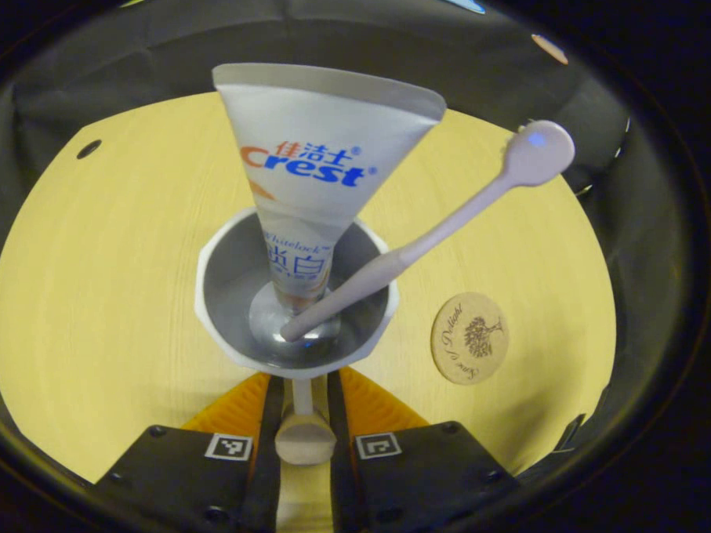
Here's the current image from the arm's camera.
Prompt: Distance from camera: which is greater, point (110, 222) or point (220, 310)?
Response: point (110, 222)

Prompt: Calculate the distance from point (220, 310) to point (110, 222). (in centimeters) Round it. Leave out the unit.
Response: 24

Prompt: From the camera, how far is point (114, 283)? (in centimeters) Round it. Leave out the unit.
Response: 16

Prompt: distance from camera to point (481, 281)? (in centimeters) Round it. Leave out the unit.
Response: 26

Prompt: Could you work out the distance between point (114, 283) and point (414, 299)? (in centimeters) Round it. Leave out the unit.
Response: 30

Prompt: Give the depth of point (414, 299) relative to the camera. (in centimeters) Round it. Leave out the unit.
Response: 23

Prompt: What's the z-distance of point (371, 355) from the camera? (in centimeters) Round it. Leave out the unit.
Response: 20

